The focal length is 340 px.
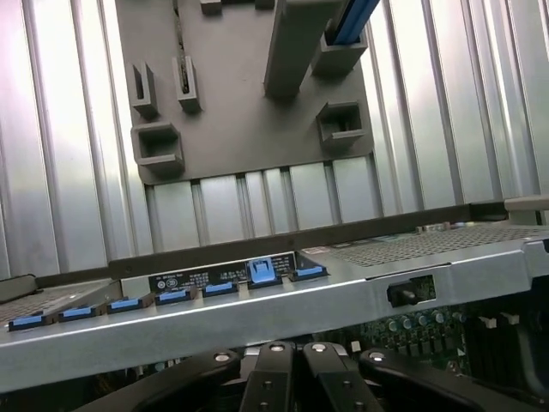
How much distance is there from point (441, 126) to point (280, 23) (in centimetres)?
20.2

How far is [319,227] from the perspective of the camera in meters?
0.304

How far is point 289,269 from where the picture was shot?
280 millimetres

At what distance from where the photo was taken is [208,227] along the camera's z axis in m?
0.297

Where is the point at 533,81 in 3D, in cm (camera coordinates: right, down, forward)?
(25.4, -12.7, 32.7)

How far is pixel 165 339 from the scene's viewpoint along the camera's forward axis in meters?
0.125

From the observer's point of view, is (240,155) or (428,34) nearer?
(240,155)

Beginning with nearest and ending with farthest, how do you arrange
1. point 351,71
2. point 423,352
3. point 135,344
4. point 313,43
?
point 135,344
point 313,43
point 423,352
point 351,71

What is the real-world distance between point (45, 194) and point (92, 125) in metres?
0.072

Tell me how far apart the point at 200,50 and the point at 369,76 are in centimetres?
15.7

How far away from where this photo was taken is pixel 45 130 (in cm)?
29.3

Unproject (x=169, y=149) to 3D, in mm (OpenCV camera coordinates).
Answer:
(-89, -51, 286)

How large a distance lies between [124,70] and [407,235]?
0.926 ft

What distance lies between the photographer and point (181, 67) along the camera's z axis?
27.5 cm

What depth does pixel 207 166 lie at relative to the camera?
29.7 cm

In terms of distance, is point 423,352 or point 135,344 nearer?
point 135,344

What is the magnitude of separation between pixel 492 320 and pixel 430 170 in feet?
0.452

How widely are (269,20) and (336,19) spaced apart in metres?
0.080

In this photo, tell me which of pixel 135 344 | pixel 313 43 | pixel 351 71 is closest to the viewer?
pixel 135 344

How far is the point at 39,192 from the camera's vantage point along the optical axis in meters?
0.289

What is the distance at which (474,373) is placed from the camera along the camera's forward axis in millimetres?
288

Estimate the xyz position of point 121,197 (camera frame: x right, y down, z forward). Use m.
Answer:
(-0.133, -0.011, 0.294)

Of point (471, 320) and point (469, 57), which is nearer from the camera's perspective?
point (471, 320)
